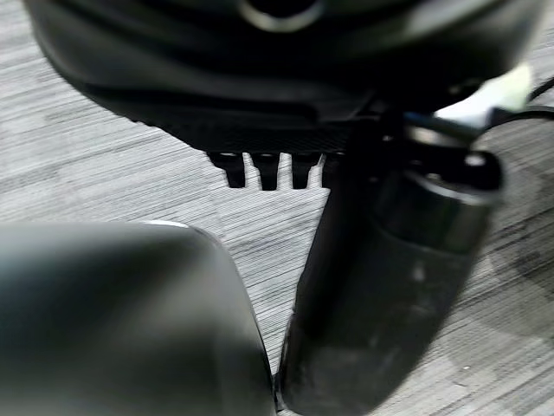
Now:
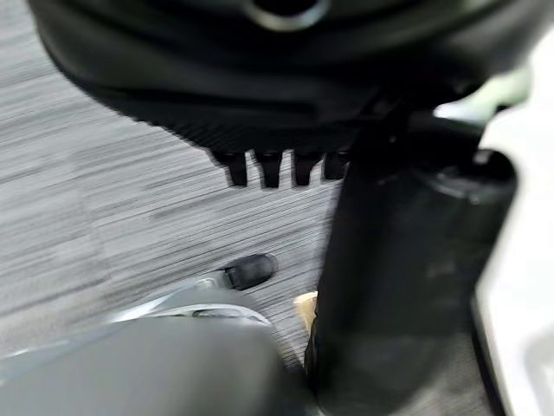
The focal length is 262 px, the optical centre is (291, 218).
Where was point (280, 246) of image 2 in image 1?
hidden
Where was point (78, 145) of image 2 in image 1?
hidden
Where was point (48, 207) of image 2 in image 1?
[165, 164]
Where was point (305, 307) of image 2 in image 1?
hidden
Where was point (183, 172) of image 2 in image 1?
hidden
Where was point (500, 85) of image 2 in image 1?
on the gripper
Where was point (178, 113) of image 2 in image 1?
on the gripper
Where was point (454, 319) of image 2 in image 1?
on the gripper
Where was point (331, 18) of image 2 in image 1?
on the gripper
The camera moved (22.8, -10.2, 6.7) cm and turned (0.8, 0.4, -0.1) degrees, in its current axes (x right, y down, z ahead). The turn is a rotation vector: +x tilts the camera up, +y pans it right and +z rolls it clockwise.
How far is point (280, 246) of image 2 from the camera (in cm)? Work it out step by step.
Same point in image 1: hidden, so can't triangulate
Depth by eye ≈ 62.3 cm
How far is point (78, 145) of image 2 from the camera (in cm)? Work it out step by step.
Same point in image 1: hidden, so can't triangulate
Depth by eye ≈ 62.0 cm
